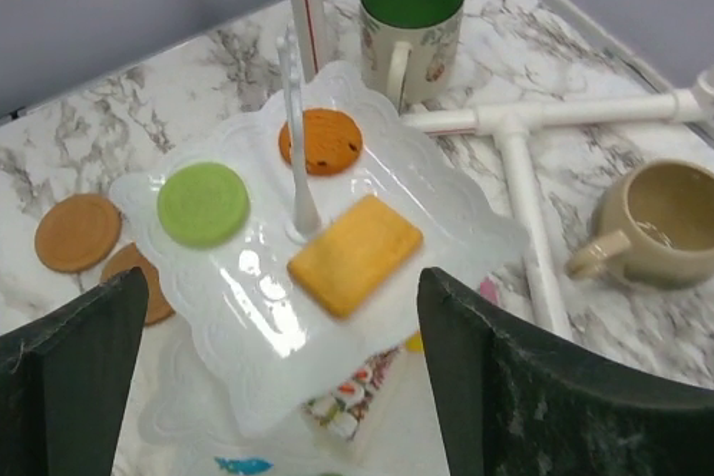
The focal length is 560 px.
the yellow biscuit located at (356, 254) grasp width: 1.4 inches
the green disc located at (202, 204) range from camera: 10.8 inches
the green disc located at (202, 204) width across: 1.8 inches
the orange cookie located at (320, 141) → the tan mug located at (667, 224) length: 13.9 inches
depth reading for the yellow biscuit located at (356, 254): 9.9 inches
